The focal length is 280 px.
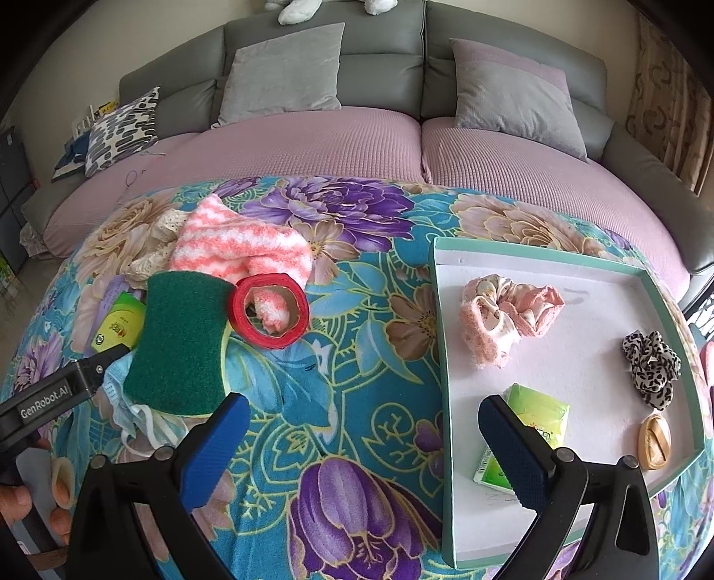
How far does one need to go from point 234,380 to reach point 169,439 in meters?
0.064

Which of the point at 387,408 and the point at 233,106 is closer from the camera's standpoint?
the point at 387,408

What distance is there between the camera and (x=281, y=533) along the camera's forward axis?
11.9 cm

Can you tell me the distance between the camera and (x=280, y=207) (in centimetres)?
29.6

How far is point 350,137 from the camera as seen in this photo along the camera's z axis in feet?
1.459

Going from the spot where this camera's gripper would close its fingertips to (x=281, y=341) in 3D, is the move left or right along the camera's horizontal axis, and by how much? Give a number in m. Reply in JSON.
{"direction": "left", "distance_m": 0.055}

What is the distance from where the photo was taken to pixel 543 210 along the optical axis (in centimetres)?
30.7

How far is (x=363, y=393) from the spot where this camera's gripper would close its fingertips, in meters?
0.045

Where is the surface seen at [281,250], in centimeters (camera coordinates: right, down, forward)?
(-6.3, -5.0, 20.3)

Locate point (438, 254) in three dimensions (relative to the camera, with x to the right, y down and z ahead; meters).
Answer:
(0.066, -0.052, 0.224)

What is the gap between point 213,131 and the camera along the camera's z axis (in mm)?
576

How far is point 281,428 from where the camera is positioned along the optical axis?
15.8 cm

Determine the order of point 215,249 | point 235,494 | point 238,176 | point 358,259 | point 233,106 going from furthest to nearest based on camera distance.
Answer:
1. point 233,106
2. point 238,176
3. point 358,259
4. point 215,249
5. point 235,494

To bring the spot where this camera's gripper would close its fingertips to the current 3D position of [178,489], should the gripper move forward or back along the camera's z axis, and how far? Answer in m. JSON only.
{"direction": "back", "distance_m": 0.077}

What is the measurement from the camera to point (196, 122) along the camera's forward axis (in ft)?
2.436

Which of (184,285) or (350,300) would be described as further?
(350,300)

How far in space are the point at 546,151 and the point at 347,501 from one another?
0.766 meters

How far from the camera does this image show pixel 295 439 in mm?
155

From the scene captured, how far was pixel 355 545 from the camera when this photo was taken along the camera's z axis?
0.116 m

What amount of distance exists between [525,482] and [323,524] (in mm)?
117

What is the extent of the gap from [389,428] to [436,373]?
5.0 centimetres

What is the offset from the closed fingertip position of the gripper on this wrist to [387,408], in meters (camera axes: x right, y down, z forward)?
(0.015, 0.022, 0.036)

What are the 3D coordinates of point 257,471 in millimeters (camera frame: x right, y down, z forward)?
(-65, 97, 141)

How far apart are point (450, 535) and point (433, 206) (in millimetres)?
307

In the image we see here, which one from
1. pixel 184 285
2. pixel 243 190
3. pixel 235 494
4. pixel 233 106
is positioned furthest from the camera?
pixel 233 106

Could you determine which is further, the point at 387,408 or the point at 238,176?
the point at 238,176

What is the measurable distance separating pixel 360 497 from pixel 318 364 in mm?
92
